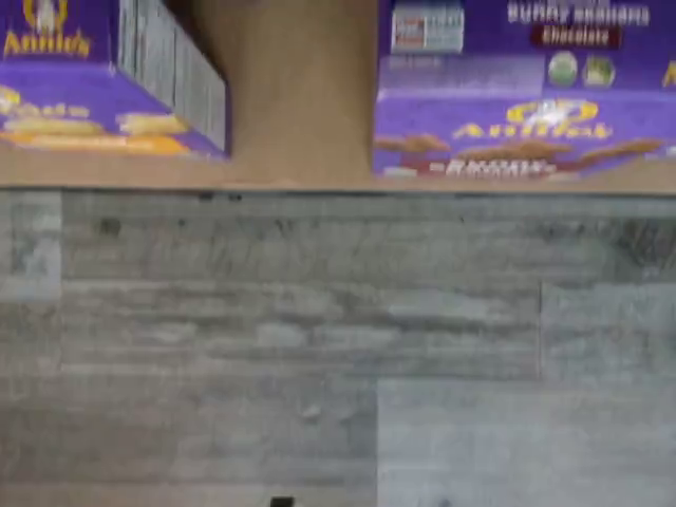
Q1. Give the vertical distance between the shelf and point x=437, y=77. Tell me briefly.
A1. Point x=437, y=77 is 20.3 cm above the shelf.

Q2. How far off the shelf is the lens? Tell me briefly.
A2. The camera is 42.9 cm above the shelf.

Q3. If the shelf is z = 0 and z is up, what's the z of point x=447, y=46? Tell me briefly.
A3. Relative to the shelf, the height of point x=447, y=46 is 20.4 cm.

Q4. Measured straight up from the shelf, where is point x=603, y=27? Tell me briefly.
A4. Measured up from the shelf, point x=603, y=27 is at 20.5 cm.

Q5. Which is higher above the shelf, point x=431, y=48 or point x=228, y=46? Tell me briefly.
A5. Of point x=431, y=48 and point x=228, y=46, point x=431, y=48 is higher.

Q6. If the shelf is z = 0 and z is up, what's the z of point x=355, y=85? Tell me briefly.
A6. Relative to the shelf, the height of point x=355, y=85 is 0.0 cm.

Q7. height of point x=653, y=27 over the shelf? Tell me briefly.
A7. Point x=653, y=27 is 20.5 cm above the shelf.

